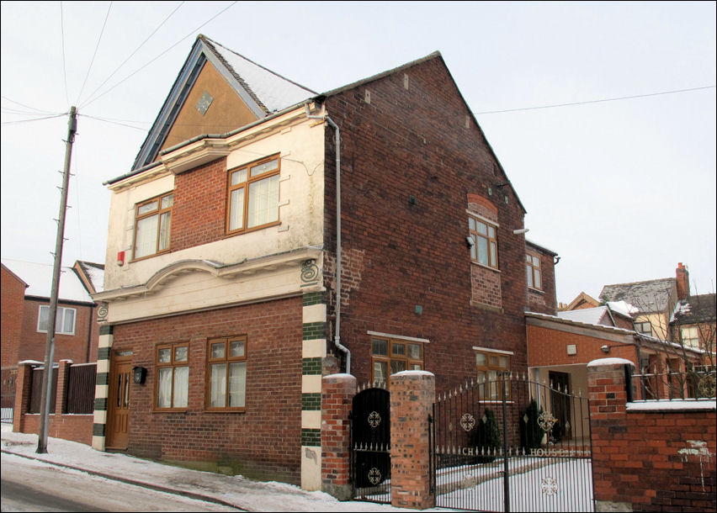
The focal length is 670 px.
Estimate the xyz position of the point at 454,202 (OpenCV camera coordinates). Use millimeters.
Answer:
(2468, -1402, 17312)

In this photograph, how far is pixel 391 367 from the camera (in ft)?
46.5

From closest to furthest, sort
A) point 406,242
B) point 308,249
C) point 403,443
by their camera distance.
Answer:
1. point 403,443
2. point 308,249
3. point 406,242

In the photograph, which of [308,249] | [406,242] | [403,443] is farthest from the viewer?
[406,242]

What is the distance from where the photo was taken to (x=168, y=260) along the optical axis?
53.7 feet

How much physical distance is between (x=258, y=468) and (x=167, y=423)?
10.9 ft

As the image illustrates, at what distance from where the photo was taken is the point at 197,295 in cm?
1506

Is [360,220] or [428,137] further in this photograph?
[428,137]

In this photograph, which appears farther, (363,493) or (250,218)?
(250,218)

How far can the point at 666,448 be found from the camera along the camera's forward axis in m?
8.98

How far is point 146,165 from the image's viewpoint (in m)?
18.2

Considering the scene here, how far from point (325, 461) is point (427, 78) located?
10.4m

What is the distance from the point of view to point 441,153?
17.3m

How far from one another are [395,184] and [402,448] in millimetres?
6759

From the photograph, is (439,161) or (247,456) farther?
(439,161)

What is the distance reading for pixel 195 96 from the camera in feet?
56.9

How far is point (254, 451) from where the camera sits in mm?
13086

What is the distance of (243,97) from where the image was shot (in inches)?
624

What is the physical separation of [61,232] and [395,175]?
7.91 metres

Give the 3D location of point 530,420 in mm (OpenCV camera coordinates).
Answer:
(4451, 4255, 17328)

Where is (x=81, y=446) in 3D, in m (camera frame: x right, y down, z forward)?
(-7.16, 4.92, 17.31)

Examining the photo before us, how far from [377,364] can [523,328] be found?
6.96 metres

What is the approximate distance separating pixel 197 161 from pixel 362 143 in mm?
4114
